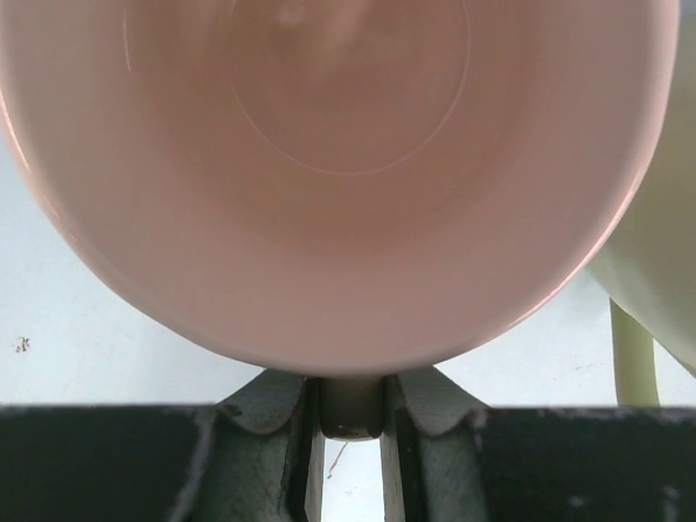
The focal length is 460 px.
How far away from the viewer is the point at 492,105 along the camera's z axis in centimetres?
10.6

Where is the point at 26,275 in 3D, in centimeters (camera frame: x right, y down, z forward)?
(-11.7, 0.5, 16.7)

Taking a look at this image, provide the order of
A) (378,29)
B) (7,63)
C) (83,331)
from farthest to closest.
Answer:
(83,331) → (378,29) → (7,63)

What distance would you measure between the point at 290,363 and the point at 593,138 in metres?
0.070

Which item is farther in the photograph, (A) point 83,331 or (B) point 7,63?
(A) point 83,331

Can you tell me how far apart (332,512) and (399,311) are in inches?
7.04

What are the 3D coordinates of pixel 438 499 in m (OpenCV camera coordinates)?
(0.011, 0.028, 0.052)

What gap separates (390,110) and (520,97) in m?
0.038

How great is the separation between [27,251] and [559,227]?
0.568 ft

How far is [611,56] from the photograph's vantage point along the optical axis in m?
0.080

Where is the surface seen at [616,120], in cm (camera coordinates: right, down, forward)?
(4.8, -2.5, 8.1)

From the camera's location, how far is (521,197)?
9.2 cm

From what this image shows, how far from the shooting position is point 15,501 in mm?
30

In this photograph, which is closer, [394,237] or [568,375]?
[394,237]

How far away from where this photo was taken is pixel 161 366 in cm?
18.5

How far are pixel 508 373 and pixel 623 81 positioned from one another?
0.453 feet

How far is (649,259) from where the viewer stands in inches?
3.65

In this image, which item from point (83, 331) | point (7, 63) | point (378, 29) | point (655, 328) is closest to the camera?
point (7, 63)

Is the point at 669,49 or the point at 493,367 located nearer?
the point at 669,49

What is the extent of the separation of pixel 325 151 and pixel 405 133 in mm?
23

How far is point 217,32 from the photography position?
0.119 m

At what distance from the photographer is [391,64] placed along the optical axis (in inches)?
4.92

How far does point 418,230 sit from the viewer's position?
0.339 ft
